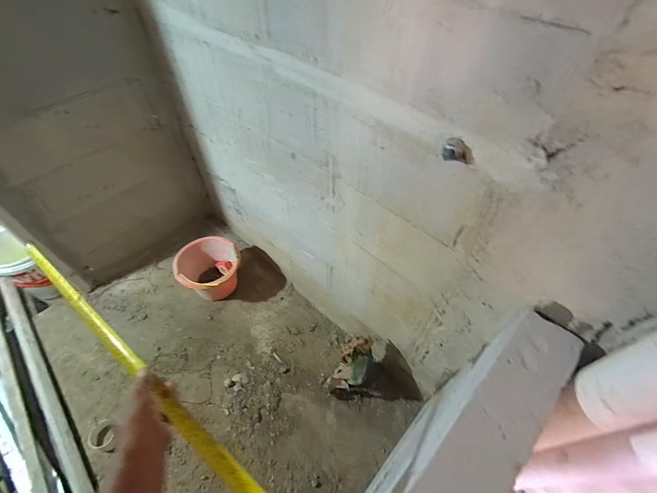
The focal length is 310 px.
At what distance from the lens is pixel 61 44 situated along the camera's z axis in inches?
41.08

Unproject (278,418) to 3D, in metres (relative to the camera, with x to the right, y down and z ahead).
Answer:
(-0.189, 0.653, 1.194)

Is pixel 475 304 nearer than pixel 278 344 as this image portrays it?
Yes

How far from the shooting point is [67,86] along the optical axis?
109.0cm

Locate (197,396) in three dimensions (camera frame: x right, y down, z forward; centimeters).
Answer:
(-53.1, 60.8, 127.5)

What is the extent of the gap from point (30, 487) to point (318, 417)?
3.197 feet

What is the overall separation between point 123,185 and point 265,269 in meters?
0.74

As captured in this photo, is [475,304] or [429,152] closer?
[429,152]

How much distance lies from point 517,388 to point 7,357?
5.895 feet

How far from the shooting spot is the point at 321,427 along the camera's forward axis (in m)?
1.17

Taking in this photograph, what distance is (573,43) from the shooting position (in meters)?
0.36

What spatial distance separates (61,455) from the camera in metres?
1.12

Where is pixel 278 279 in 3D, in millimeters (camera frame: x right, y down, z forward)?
(-252, 169, 1588)

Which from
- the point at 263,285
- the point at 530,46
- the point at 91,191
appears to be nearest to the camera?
the point at 530,46

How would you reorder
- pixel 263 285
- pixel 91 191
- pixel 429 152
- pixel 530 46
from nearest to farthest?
pixel 530 46, pixel 429 152, pixel 91 191, pixel 263 285

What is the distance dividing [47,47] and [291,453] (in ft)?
5.24

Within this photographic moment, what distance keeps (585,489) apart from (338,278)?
0.89 m

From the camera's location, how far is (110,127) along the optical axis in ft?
4.13

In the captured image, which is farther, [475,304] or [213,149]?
[213,149]

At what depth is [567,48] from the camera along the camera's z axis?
362 mm

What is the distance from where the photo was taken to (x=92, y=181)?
4.255 ft

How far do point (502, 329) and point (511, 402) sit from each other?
0.709 feet

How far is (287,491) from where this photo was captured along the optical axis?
1.06 meters
